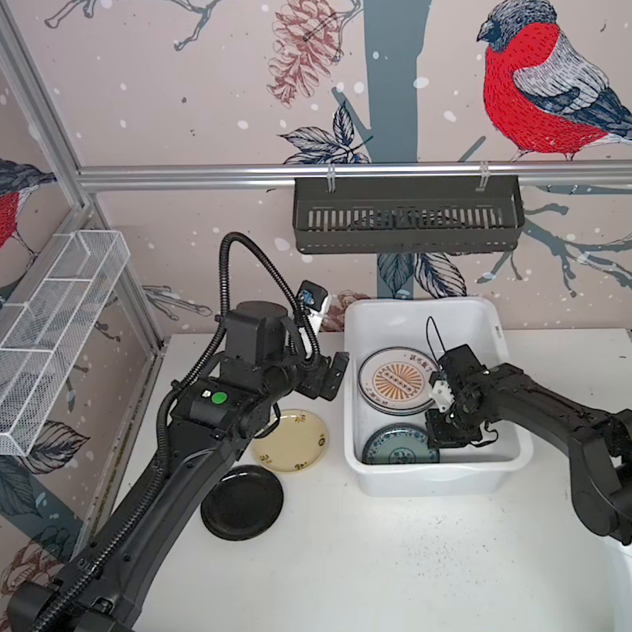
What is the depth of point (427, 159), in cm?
95.3
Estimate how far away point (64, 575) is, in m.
0.42
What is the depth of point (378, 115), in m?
0.90
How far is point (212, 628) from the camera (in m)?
0.84
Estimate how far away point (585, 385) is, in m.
1.14
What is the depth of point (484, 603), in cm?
84.7
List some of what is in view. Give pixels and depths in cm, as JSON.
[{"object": "black hanging wire basket", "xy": [359, 215], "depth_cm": 108.1}]
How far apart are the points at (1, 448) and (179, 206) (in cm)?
56.8
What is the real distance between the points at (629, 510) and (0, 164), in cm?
101.4
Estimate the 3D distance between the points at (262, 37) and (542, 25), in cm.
43.6
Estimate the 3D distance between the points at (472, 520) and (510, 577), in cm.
11.5
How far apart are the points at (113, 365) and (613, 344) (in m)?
1.14
